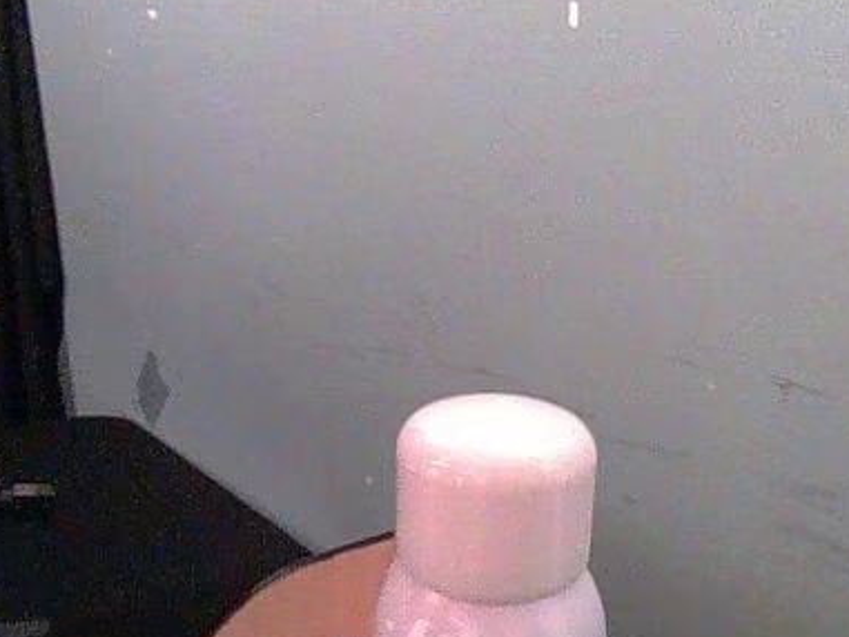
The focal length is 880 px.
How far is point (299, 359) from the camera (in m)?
0.624
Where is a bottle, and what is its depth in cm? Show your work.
Location: (491, 635)
Endpoints: (377, 632), (604, 632)
Size in the image = 604 - 377 = 227 px
True size ~ 3.7 cm
Depth = focal length * true size / size in the image = 880 * 3.7 / 227 = 14.3 cm
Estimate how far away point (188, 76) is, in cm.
66.4
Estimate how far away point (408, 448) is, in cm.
13.6
